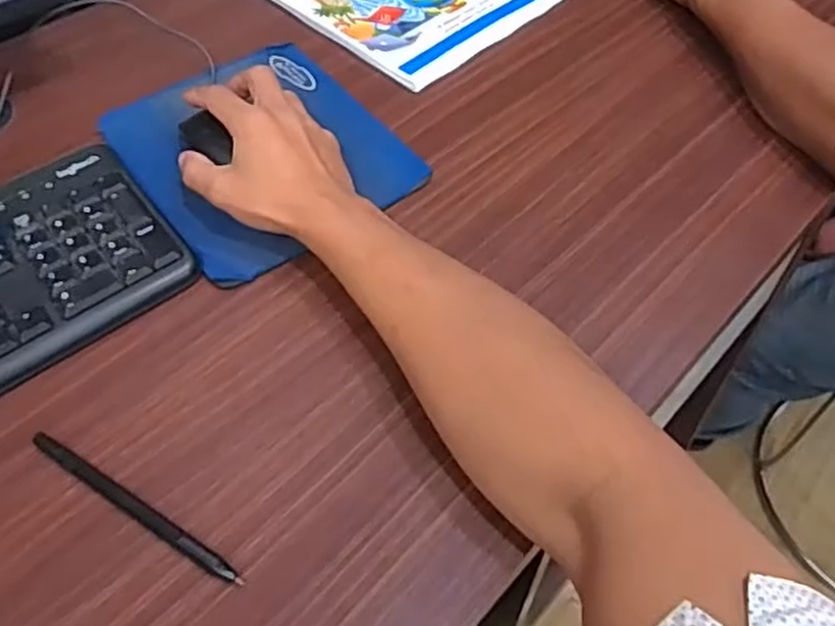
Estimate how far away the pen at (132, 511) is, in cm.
36.8
